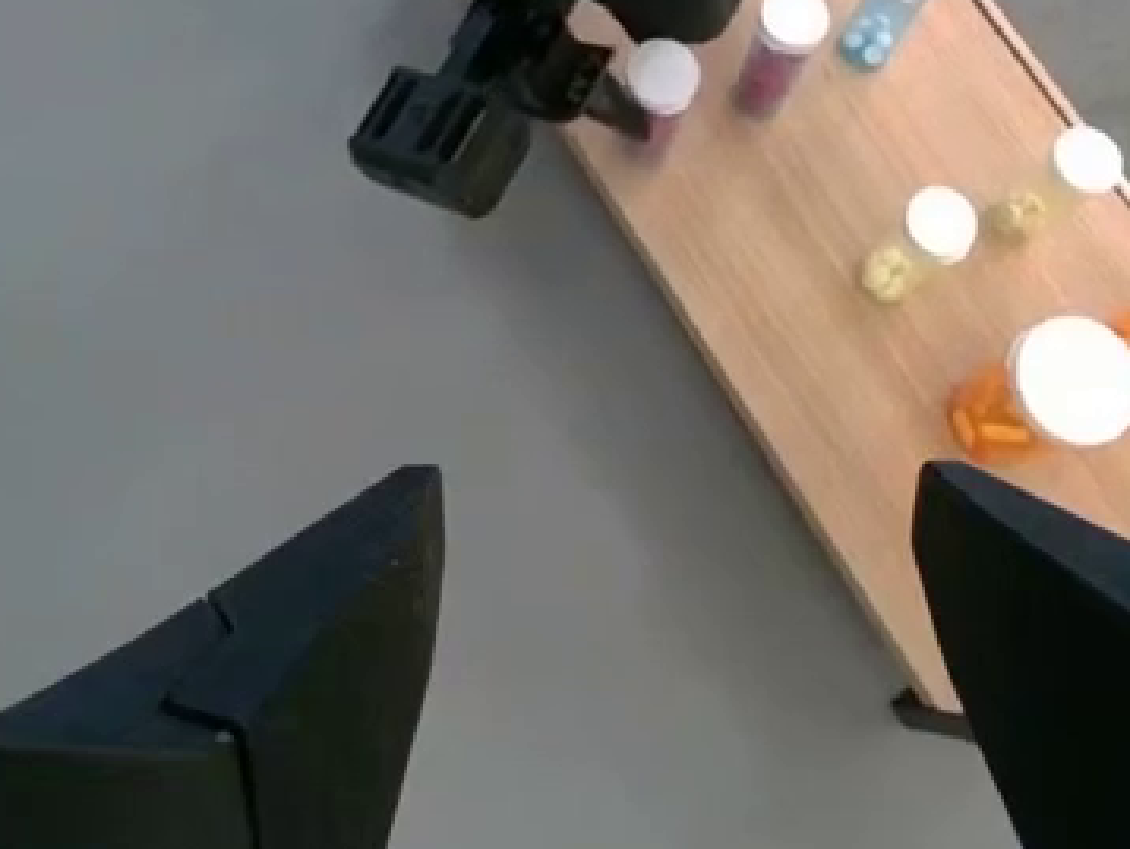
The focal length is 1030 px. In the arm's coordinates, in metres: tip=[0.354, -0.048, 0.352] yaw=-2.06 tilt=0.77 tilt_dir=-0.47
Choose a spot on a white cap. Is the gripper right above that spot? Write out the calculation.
White cap: pixel (1077, 386)
Going straight down, the gripper lands at: (641, 721)
Error right in the image ~ 0.146 m
Error up in the image ~ 0.100 m
Image right, in the arm's axes = (cos(yaw), sin(yaw)) = (cos(-2.06), sin(-2.06)) = (-0.470, -0.883)
Image up, in the arm's axes = (-sin(yaw), cos(yaw)) = (0.883, -0.470)
Move = error right * image right + error up * image up = 0.146 * (-0.470, -0.883) + 0.100 * (0.883, -0.470) = (0.020, -0.176) m
Target = tip + move = (0.354, -0.048) + (0.020, -0.176) = (0.374, -0.224) m
Length of the move = sqrt(0.020**2 + (-0.176)**2) = 0.177 m
Lined up (within 0.02 m)? 0.177 >= 0.02, so no
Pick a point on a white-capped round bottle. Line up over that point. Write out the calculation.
White-capped round bottle: pixel (932, 244)
Going straight down, the gripper lands at: (641, 721)
Error right in the image ~ 0.102 m
Error up in the image ~ 0.152 m
Image right, in the arm's axes = (cos(yaw), sin(yaw)) = (cos(-2.06), sin(-2.06)) = (-0.470, -0.883)
Image up, in the arm's axes = (-sin(yaw), cos(yaw)) = (0.883, -0.470)
Move = error right * image right + error up * image up = 0.102 * (-0.470, -0.883) + 0.152 * (0.883, -0.470) = (0.086, -0.162) m
Target = tip + move = (0.354, -0.048) + (0.086, -0.162) = (0.440, -0.210) m
Length of the move = sqrt(0.086**2 + (-0.162)**2) = 0.183 m
Lined up to begin with (within 0.02 m)? 0.183 >= 0.02, so no
